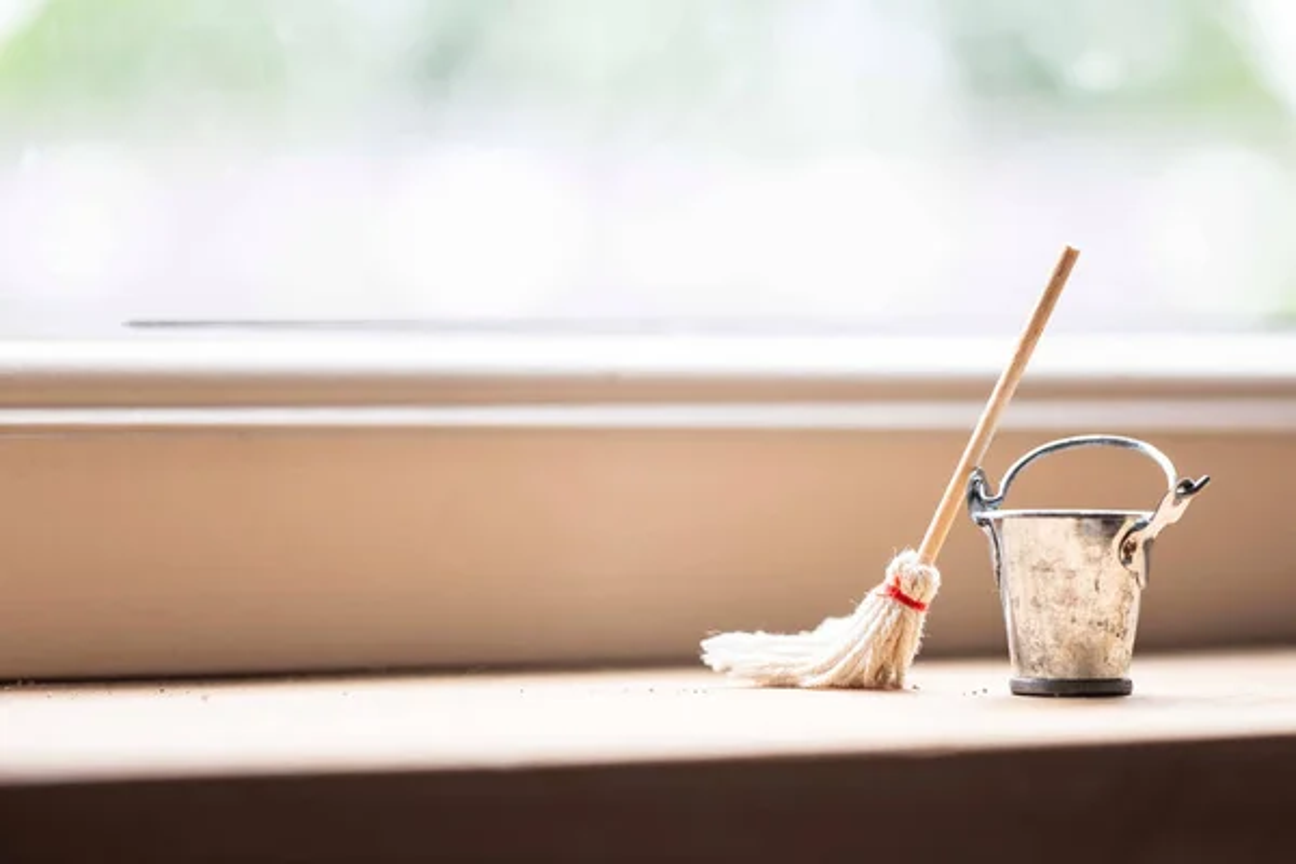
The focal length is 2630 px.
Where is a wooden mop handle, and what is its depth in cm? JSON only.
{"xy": [994, 411], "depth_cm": 40.9}
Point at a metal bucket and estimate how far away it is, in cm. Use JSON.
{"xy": [1074, 577], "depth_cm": 39.5}
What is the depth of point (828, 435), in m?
0.483
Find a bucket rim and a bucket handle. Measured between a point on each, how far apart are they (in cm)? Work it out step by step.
Bucket rim: pixel (1059, 515), depth ≈ 39.2 cm
Bucket handle: pixel (1135, 530), depth ≈ 39.5 cm
Offset in the image plane ≈ 1.2 cm
Depth offset = 39.5 - 39.2 = 0.3 cm
Distance = sqrt(offset in the image plane^2 + depth offset^2) = sqrt(1.2^2 + 0.3^2) = 1.2 cm
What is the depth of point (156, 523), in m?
0.457
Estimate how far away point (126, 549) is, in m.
0.456
